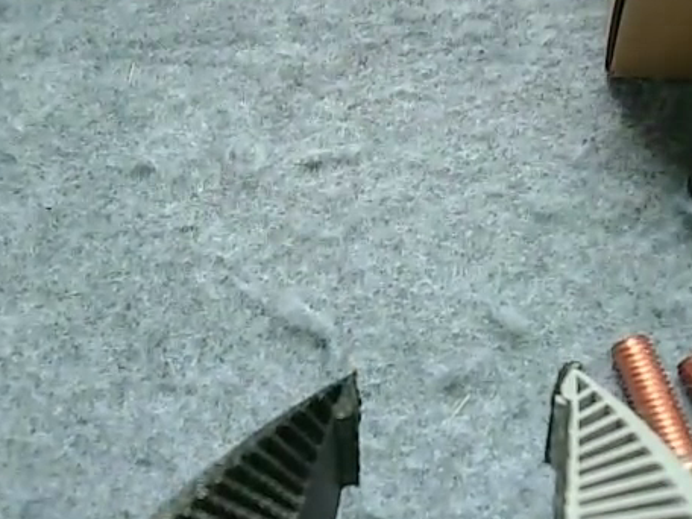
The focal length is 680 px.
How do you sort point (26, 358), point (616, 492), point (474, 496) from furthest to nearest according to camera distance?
point (26, 358)
point (474, 496)
point (616, 492)

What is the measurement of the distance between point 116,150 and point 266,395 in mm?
88

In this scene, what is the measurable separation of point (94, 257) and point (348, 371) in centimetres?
8.2

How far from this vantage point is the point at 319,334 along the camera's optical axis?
0.174 metres

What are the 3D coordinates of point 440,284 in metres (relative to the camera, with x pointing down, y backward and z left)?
(0.006, -0.170, -0.024)

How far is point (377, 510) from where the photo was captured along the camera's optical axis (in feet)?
0.516

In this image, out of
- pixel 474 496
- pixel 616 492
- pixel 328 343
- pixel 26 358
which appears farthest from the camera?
pixel 26 358

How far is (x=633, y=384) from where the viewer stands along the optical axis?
145 mm

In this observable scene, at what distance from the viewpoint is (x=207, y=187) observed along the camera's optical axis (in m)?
0.197

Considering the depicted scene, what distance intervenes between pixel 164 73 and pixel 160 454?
0.365 feet

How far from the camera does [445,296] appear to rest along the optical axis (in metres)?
0.169

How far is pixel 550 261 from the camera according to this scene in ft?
0.540

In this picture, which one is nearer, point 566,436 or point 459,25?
point 566,436

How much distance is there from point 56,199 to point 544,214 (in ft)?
0.458

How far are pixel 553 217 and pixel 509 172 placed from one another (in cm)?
1.7

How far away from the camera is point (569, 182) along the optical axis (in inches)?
6.68

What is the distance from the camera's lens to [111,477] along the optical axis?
178 mm

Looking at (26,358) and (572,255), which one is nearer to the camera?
(572,255)

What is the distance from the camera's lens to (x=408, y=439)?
16.0 centimetres

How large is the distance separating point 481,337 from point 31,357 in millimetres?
123

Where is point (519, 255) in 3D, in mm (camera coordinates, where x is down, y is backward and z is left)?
(-1, -167, -43)

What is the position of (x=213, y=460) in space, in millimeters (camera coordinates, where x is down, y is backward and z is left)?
(50, -172, 33)

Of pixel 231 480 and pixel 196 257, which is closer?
pixel 231 480
